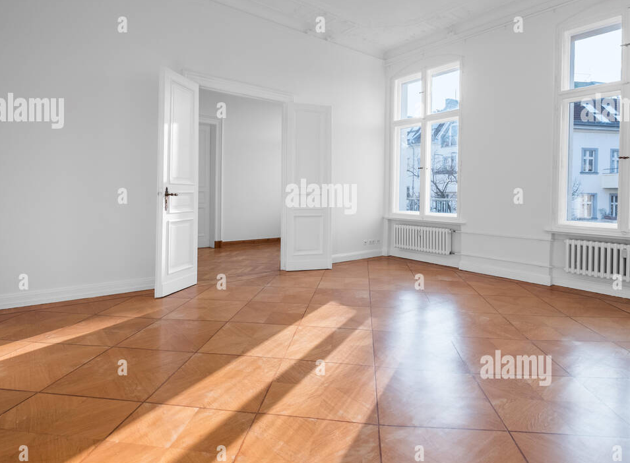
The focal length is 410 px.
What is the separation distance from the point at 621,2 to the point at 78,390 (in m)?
6.13

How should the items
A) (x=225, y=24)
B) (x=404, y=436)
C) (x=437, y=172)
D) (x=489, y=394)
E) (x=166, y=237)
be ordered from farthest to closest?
(x=437, y=172) > (x=225, y=24) > (x=166, y=237) > (x=489, y=394) > (x=404, y=436)

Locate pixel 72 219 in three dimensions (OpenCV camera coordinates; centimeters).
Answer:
(-239, -12, 413)

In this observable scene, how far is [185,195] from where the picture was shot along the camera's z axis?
471 cm

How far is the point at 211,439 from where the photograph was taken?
1794mm

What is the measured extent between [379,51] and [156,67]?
396 centimetres

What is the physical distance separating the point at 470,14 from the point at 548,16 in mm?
1058

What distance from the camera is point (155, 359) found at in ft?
8.89

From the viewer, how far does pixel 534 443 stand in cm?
177

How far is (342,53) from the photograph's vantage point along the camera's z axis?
6625 millimetres

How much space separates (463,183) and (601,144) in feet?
5.87

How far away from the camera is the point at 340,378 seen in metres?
2.45

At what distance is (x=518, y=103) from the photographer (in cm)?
536

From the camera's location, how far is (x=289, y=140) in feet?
19.0

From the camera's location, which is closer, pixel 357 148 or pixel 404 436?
pixel 404 436

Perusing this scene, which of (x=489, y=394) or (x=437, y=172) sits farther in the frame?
(x=437, y=172)

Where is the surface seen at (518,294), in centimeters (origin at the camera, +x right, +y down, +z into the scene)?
(227, 70, 461)

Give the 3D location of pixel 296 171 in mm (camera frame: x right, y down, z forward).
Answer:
(-258, -861, 5891)

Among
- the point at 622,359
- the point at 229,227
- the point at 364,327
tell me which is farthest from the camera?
the point at 229,227

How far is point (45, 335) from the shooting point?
3158 millimetres

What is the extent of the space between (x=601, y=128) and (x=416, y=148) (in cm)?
273

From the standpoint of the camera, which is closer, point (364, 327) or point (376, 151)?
point (364, 327)

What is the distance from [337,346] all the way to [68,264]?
2889 millimetres
